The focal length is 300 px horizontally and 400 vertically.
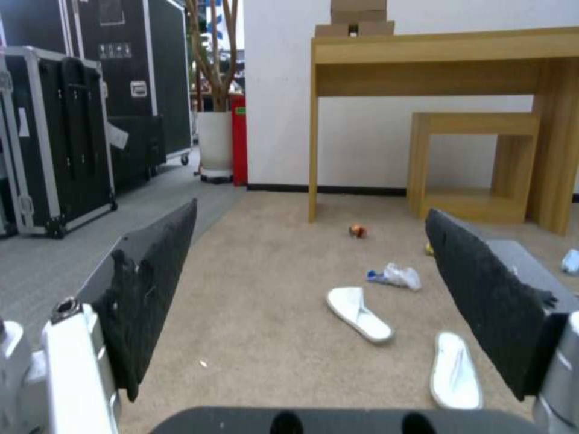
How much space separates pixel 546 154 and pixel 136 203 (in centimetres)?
256.9

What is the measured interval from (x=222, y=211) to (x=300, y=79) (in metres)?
0.934

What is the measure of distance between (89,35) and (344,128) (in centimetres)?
239.4

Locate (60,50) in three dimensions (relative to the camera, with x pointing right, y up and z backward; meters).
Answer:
(-2.126, 1.170, -2.705)

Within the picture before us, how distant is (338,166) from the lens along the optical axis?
2243 mm

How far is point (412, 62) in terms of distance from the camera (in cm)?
175.0

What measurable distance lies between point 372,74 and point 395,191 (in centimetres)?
71.4

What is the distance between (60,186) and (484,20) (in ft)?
8.659

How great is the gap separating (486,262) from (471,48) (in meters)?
1.715

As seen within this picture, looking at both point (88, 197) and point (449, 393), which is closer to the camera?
point (449, 393)

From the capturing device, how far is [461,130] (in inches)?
64.32

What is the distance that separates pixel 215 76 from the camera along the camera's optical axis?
8.381 ft

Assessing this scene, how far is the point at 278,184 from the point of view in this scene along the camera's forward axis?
2.325m

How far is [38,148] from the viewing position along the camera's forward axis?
1428mm

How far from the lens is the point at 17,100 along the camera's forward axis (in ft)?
4.554

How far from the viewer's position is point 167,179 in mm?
2800

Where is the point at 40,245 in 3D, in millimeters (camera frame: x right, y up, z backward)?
(-1245, -100, -1456)

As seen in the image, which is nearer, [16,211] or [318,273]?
[318,273]

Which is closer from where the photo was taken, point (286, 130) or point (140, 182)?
point (286, 130)

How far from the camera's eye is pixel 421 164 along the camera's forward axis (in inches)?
69.20

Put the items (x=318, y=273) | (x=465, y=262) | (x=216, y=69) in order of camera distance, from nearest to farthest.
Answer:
1. (x=465, y=262)
2. (x=318, y=273)
3. (x=216, y=69)

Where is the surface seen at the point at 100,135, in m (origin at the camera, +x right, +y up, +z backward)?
(-1.174, 0.389, -1.814)

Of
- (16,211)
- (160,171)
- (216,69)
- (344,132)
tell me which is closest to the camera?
(16,211)
